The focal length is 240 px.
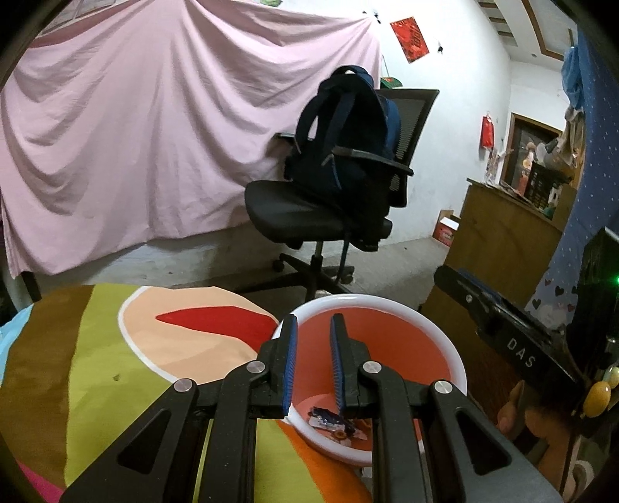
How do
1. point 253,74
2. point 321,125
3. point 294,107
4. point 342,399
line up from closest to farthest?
point 342,399
point 321,125
point 253,74
point 294,107

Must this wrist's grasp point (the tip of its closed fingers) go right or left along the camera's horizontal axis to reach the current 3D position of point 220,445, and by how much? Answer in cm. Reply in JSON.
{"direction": "left", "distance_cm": 2.3}

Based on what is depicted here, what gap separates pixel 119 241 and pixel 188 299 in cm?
81.0

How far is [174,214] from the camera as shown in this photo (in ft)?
2.742

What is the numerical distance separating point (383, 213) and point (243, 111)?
27.03 inches

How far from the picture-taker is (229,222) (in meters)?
0.991

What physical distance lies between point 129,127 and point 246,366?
0.959m

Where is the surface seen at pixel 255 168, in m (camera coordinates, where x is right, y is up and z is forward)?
(-0.231, 0.388, 0.916)

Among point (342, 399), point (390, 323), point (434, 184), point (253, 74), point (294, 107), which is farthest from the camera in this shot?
point (434, 184)

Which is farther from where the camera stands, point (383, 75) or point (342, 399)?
point (383, 75)

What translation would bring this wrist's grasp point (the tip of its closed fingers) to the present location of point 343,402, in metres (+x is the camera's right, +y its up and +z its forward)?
(0.010, -0.010, -0.066)

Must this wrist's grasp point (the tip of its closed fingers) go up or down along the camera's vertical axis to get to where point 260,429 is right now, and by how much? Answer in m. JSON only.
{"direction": "down", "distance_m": 0.100}

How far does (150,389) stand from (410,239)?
2085 millimetres

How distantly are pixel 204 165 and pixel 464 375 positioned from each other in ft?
3.299

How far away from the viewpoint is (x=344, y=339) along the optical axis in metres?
0.096

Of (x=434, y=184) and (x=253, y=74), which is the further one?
(x=434, y=184)

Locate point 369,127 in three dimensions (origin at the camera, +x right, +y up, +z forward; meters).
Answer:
(0.155, 0.357, 0.547)

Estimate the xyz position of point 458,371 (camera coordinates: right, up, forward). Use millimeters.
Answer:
(208, -156, 262)

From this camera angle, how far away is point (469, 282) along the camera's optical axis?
5.46 inches

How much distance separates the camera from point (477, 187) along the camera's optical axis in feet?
2.093

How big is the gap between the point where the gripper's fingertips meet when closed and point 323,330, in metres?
0.256

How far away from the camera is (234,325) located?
0.832 feet

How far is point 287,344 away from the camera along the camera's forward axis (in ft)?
0.309

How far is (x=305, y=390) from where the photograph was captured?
0.452 meters

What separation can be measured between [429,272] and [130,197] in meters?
1.753

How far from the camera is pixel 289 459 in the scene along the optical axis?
0.136 m

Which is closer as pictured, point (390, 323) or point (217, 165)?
point (390, 323)
